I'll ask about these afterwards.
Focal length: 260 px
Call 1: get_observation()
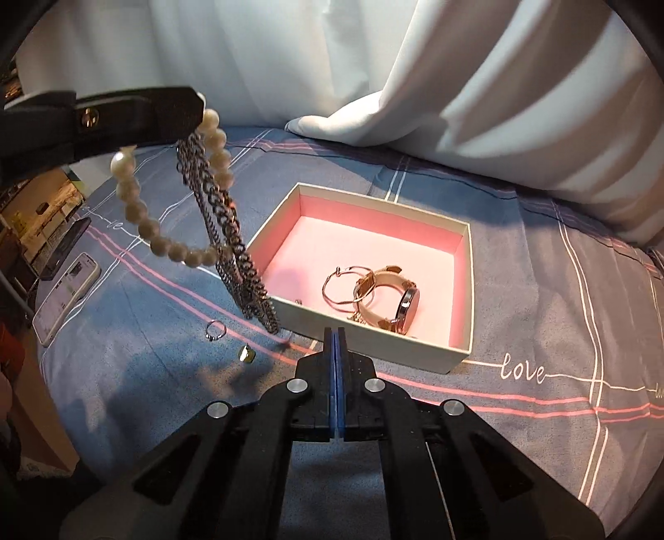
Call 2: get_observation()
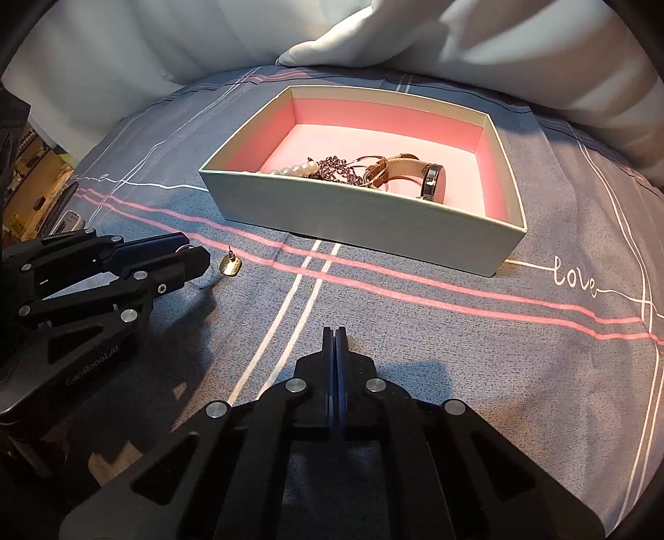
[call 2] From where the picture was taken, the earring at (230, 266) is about 16cm away.
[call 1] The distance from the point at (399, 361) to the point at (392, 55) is 37cm.
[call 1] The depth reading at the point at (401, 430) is 6cm.
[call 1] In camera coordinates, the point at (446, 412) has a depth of 6cm.
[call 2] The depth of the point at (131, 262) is 11cm.
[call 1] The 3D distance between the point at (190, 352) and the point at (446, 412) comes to 21cm.
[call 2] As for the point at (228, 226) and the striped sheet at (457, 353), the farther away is the point at (228, 226).
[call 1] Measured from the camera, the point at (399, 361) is 19cm away.
